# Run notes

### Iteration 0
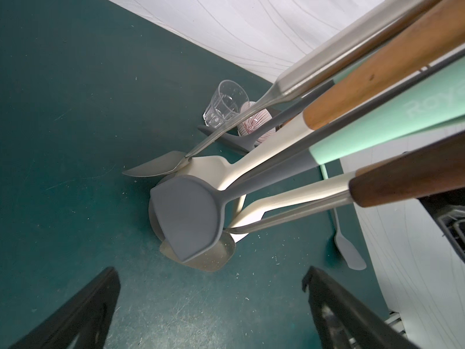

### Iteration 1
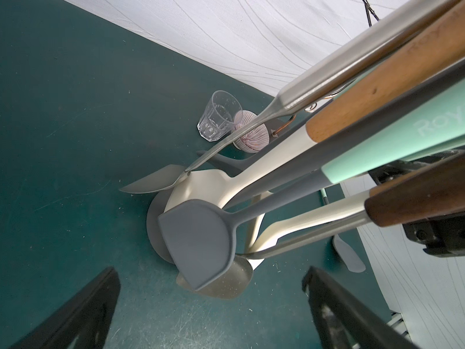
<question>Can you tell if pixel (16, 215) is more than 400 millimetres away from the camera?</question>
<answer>Nope</answer>
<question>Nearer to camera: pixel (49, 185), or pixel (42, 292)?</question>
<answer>Pixel (42, 292)</answer>
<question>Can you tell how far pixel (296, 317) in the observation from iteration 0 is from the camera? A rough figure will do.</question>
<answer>441 millimetres</answer>
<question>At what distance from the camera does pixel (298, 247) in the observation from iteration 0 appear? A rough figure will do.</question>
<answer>513 millimetres</answer>
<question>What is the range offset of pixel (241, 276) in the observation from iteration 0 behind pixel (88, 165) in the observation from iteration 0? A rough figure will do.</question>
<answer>101 millimetres</answer>
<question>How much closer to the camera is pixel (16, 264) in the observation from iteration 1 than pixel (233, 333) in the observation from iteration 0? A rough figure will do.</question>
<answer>138 millimetres</answer>
